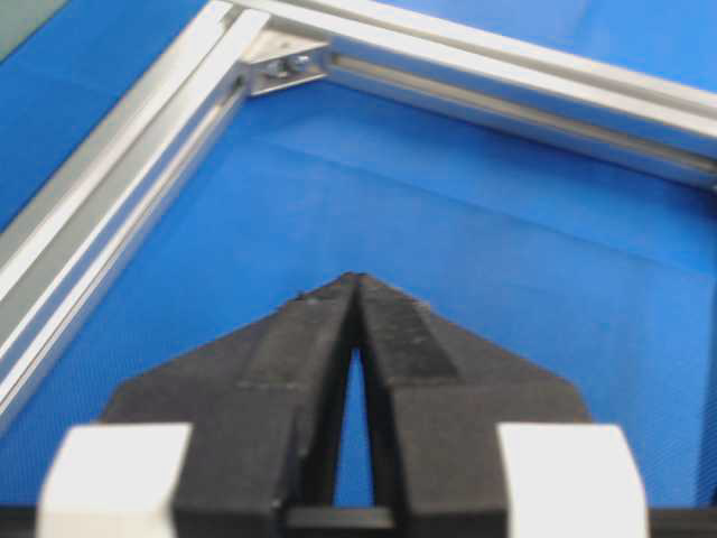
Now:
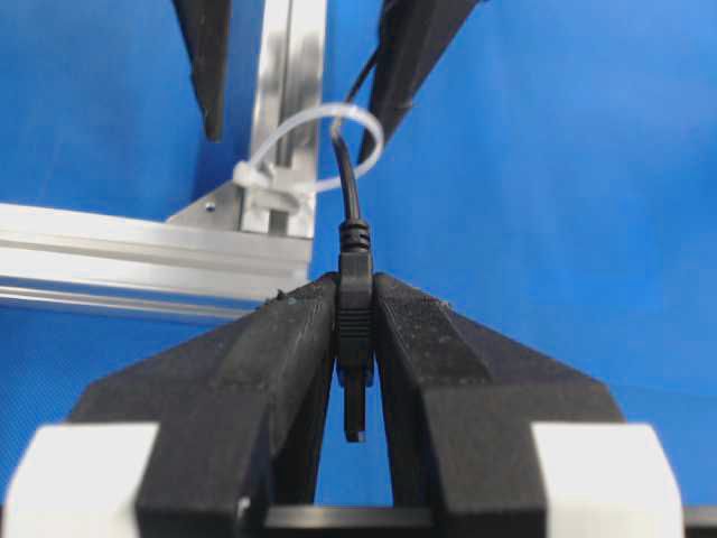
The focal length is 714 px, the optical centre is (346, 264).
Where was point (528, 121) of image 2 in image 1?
out of view
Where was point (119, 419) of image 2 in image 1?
on the gripper
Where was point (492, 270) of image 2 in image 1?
out of view
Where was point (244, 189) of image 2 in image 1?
out of view
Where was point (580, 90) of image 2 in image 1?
out of view
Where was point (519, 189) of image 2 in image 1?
out of view
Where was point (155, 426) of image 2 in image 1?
on the gripper
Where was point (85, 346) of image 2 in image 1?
out of view
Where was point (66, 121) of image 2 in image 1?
out of view
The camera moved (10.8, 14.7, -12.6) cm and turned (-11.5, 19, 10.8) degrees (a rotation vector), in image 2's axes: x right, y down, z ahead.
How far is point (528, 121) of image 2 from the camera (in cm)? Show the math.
In image 1: out of view, so can't triangulate
Estimated depth ≈ 37.6 cm
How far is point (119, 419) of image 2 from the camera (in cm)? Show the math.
In image 1: it moves with the camera, so can't triangulate
Estimated depth ≈ 7.1 cm
